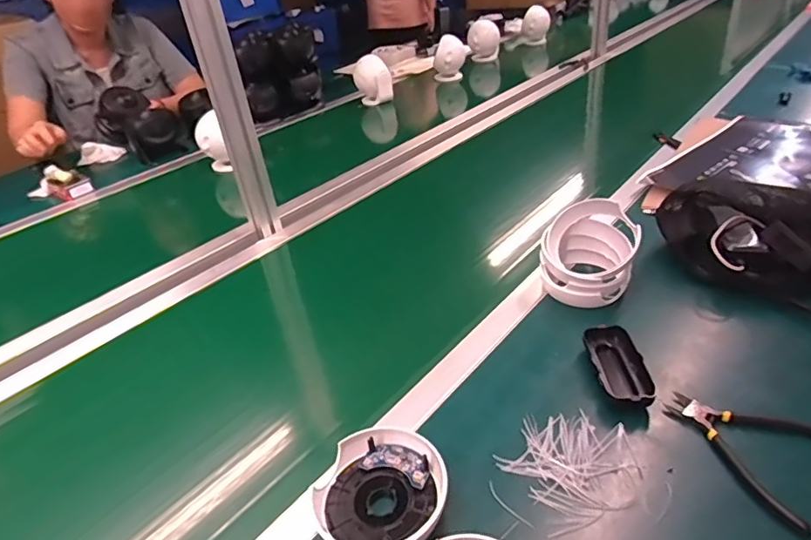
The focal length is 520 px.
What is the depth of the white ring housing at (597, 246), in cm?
69.2
